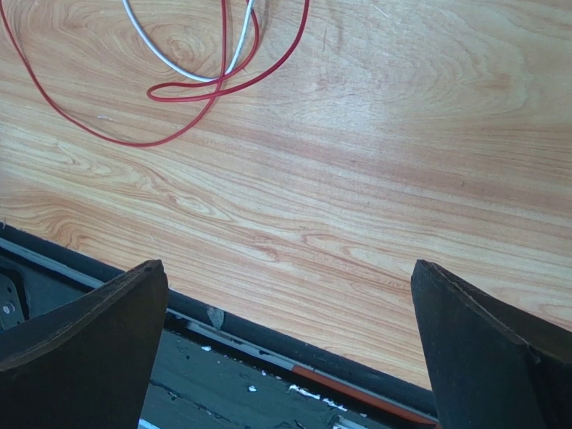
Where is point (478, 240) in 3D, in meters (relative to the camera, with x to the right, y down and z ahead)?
(0.089, 0.012, 0.214)

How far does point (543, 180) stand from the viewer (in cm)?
19.1

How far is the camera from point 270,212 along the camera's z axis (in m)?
0.265

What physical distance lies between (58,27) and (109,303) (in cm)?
24.5

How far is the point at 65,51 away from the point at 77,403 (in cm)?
26.2

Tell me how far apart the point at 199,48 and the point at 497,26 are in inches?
5.64

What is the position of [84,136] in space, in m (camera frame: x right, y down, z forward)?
(-0.135, -0.052, 0.313)

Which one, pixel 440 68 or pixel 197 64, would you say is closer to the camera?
pixel 440 68

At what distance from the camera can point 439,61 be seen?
0.192m

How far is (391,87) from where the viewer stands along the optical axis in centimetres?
20.6

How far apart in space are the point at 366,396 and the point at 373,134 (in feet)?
0.594

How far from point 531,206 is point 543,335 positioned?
13.0 cm

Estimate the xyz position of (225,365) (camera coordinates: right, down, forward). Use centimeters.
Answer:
(-4.3, 11.0, 33.9)

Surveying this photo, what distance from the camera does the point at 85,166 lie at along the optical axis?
32.5cm

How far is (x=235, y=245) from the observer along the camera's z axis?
288 millimetres

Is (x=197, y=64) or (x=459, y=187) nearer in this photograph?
(x=459, y=187)

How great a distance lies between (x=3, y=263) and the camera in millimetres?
430

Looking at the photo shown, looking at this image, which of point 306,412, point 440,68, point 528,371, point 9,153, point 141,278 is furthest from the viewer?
point 9,153

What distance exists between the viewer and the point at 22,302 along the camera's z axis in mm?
431

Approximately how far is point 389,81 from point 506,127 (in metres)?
0.052

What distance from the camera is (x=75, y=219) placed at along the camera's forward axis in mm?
357

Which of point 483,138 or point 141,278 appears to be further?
point 483,138

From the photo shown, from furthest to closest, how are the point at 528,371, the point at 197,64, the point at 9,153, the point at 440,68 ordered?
the point at 9,153
the point at 197,64
the point at 440,68
the point at 528,371
